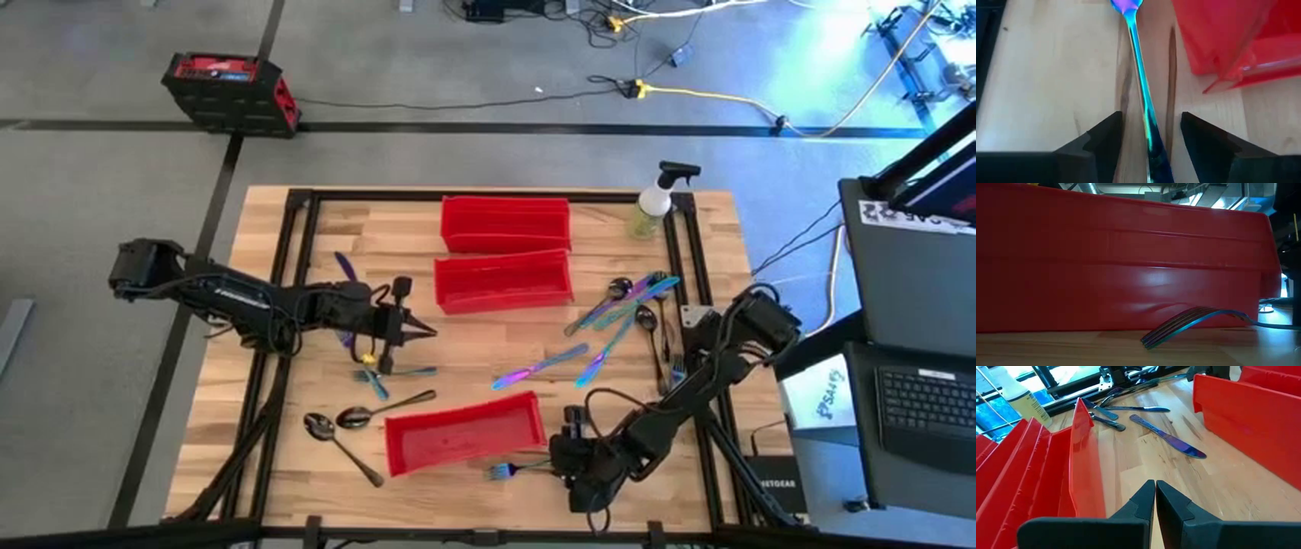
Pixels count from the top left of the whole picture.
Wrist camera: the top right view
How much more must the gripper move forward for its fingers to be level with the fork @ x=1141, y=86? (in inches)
0.2in forward.
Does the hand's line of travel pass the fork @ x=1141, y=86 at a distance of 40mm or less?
Yes.
